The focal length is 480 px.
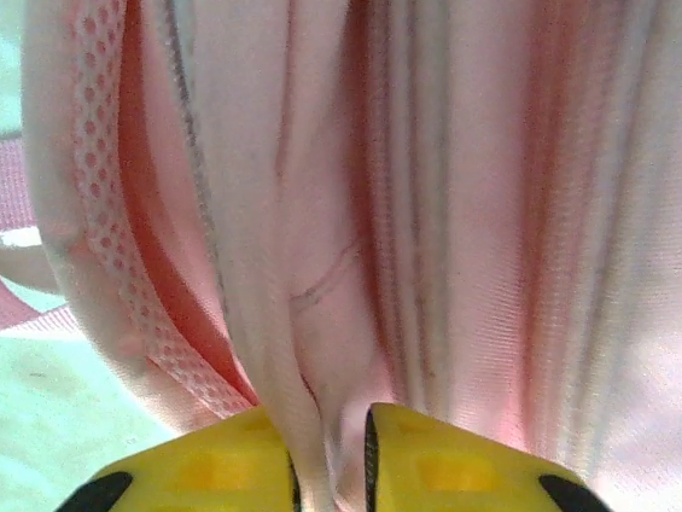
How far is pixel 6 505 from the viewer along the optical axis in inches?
7.07

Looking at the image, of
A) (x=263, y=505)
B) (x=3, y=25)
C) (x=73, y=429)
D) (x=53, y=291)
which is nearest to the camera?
(x=263, y=505)

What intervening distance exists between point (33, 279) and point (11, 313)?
0.014 m

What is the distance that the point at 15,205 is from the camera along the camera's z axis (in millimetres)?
135

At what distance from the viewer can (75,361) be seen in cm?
16.4

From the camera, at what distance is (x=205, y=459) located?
0.072m

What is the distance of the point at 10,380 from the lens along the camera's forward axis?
0.159m

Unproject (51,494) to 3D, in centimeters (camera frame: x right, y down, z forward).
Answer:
(-11.5, 9.4, 18.4)

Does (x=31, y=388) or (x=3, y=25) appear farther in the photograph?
(x=31, y=388)

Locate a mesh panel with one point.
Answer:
(98, 211)

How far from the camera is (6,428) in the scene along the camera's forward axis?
0.166 m

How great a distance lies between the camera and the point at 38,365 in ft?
0.524

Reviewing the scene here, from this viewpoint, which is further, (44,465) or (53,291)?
(44,465)

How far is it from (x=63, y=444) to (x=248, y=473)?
14.5 cm

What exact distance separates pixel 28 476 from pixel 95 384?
48mm

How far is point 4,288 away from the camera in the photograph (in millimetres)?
145

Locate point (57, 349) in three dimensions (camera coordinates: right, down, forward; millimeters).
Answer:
(-97, 32, 160)
